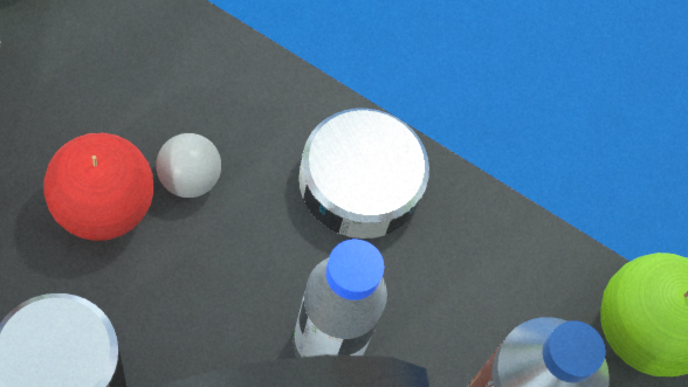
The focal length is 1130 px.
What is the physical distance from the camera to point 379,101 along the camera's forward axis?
1674mm

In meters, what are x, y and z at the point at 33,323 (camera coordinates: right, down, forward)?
(-0.162, 0.068, 0.589)

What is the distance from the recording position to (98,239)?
0.716 meters

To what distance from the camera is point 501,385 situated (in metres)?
0.629

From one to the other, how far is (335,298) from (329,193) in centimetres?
13.2

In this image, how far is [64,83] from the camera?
0.787 m

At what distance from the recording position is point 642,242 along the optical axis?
1.628m

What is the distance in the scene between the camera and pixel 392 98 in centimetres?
167.8

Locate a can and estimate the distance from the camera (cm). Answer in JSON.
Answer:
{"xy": [363, 173], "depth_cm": 74.6}

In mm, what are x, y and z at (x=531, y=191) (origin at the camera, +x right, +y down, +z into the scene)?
(270, -3, 1641)

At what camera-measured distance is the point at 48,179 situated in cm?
70.4

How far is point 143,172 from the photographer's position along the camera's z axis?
2.332ft
